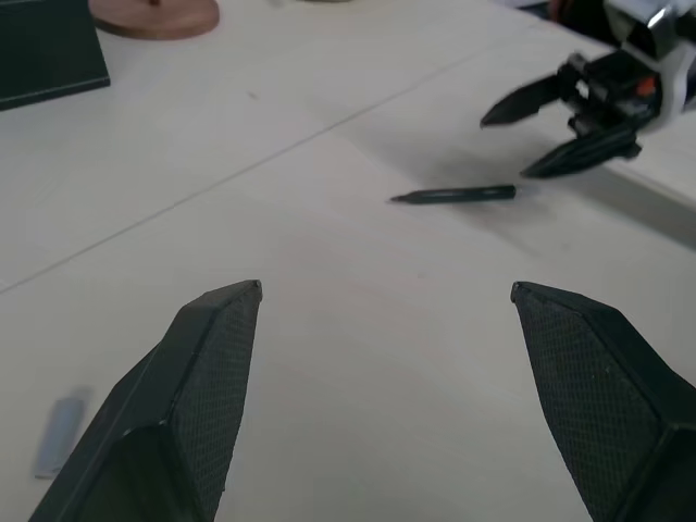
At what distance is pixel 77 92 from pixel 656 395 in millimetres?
428

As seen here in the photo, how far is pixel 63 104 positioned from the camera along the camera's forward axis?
340mm

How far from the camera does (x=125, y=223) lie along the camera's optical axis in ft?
0.86

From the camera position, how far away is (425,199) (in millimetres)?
319

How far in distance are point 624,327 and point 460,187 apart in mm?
278

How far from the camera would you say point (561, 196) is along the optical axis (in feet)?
1.16

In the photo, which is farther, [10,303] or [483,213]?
[483,213]

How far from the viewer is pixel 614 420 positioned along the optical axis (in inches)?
2.58

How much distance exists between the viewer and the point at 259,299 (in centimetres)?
10.3

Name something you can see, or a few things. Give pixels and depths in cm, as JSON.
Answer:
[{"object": "marker", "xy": [456, 196], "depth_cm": 32.5}, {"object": "cap", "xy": [60, 436], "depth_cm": 18.1}]

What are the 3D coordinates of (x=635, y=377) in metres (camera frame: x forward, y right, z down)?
(0.063, 0.043, 0.017)

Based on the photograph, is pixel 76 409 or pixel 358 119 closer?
pixel 76 409

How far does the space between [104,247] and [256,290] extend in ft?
0.63

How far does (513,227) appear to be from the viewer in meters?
0.32

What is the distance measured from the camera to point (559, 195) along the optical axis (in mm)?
354

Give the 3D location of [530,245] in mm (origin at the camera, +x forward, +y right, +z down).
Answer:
(309, 132, -13)

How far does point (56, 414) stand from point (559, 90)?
1.193 feet

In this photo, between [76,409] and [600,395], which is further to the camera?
[76,409]
